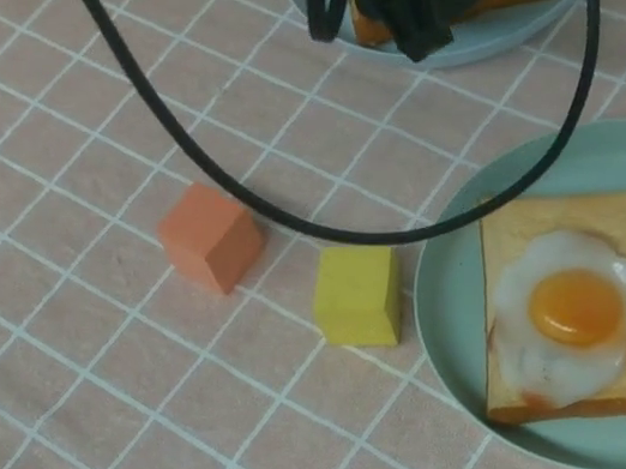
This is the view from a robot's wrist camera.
Q1. Give me the width of the fried egg at (571, 292), please.
A: 7.2 cm
B: 14.8 cm
A1. A: 7.2 cm

Q2. what is distance of the fried egg at (571, 292) to the camera
A: 30.4 cm
B: 48.2 cm
A2. B: 48.2 cm

